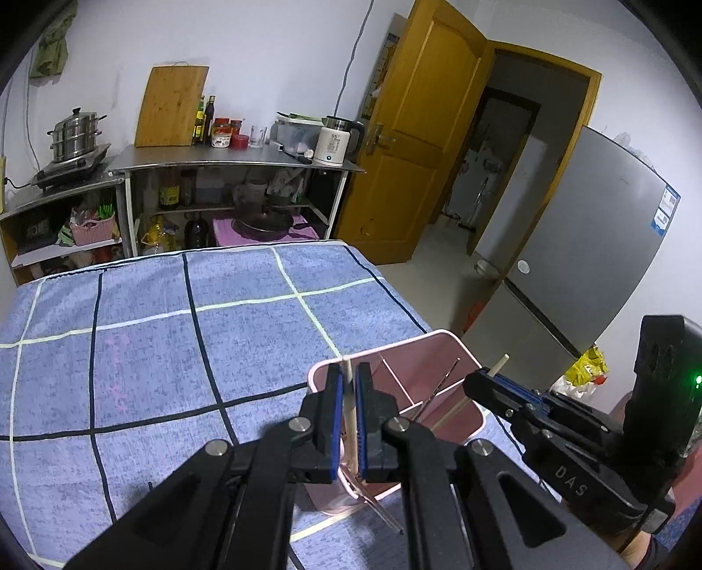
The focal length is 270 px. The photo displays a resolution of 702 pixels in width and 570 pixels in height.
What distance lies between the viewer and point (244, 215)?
4.153 ft

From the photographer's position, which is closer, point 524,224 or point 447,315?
point 447,315

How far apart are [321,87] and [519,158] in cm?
212.9

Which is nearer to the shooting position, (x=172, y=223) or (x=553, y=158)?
(x=172, y=223)

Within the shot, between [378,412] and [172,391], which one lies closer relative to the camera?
[378,412]

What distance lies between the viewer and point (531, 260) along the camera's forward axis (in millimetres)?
885

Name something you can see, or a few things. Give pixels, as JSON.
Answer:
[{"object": "wooden chopstick", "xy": [348, 397]}]

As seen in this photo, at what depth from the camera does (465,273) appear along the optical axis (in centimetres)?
244.5

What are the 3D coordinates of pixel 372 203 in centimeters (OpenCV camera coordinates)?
(15.3, -59.1, 155.1)

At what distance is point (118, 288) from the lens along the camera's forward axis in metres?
0.310

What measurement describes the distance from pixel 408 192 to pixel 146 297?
1.661 meters

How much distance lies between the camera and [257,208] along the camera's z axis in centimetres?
129.3

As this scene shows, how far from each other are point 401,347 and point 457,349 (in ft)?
0.203

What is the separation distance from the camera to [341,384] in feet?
0.344

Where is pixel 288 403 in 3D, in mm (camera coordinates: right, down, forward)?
(-66, 115, 285)

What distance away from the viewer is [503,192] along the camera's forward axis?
2.377 meters

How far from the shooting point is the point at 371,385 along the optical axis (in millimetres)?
101

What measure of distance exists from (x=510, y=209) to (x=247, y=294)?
9.456ft
